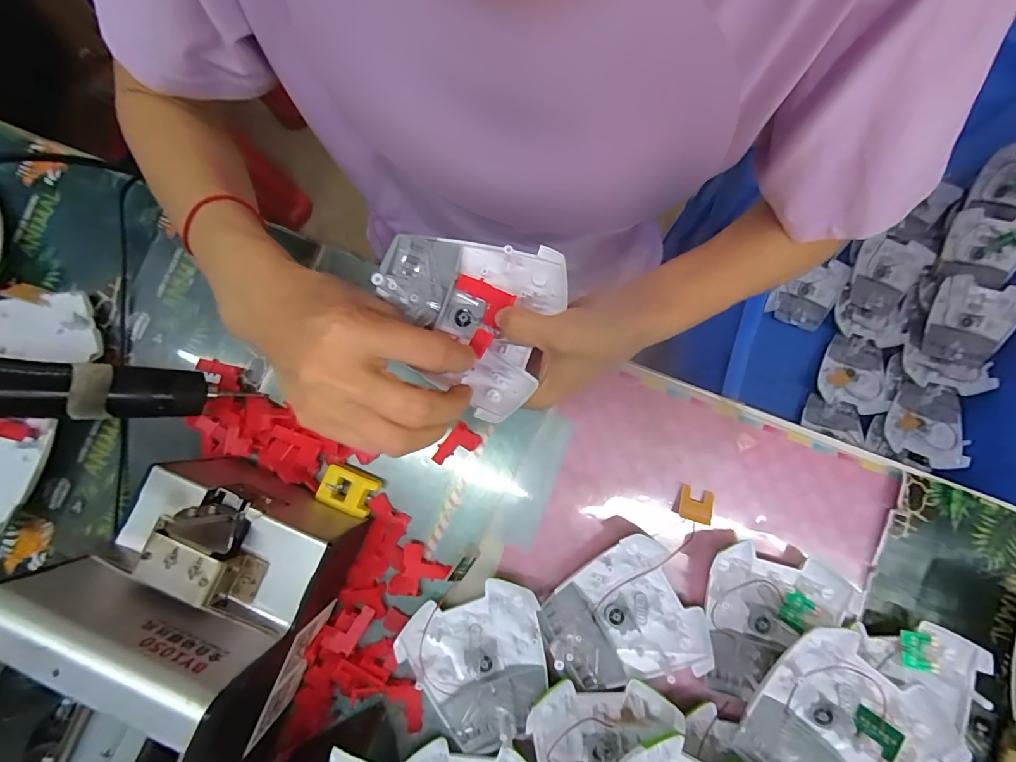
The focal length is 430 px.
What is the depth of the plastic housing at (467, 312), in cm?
25.5
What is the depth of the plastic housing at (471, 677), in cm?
30.9
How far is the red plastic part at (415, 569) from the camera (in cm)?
32.3
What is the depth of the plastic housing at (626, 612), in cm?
30.9
